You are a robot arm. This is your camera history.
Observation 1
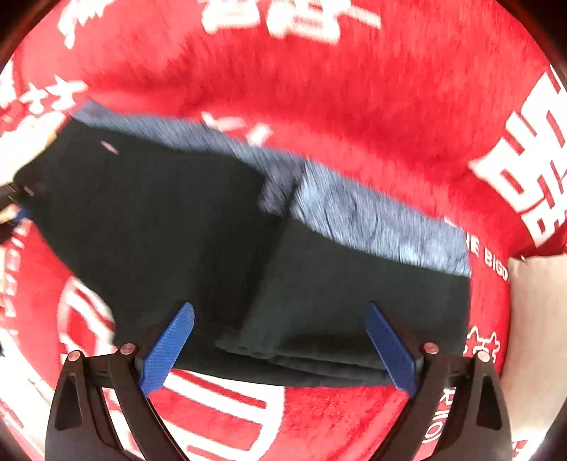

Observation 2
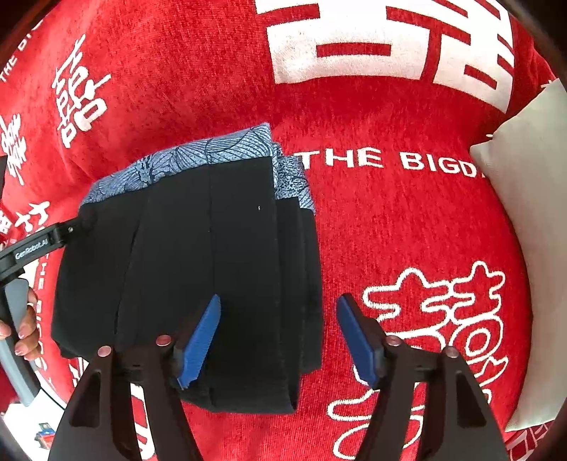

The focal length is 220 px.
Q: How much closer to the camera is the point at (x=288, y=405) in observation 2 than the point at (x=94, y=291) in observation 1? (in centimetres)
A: 5.7 centimetres
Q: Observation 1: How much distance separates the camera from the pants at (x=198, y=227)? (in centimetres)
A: approx. 16.9 centimetres
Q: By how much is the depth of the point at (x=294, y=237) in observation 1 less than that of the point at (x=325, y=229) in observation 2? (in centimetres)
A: 3.1 centimetres
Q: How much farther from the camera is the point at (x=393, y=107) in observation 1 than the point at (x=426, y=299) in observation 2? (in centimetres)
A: 3.2 centimetres
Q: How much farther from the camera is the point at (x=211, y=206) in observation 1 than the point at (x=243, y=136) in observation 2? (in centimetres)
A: 3.6 centimetres
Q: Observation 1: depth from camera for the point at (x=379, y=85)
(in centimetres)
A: approx. 15.9 centimetres
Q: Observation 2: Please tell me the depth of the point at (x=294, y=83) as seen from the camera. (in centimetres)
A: approx. 18.0 centimetres
